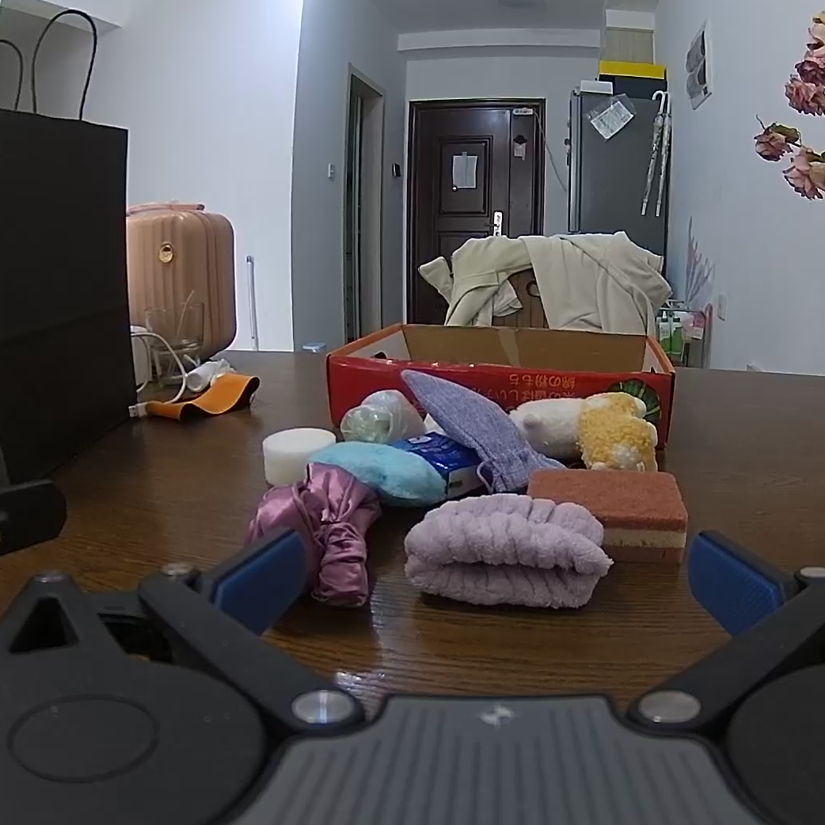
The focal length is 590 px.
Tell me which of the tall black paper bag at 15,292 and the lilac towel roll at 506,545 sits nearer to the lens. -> lilac towel roll
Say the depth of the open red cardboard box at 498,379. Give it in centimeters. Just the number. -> 52.5
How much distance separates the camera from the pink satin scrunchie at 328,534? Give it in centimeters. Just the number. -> 28.7
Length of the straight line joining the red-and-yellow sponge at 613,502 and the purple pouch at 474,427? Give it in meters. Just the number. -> 0.122
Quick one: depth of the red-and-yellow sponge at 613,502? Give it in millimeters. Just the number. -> 344
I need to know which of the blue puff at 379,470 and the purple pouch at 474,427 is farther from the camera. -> purple pouch
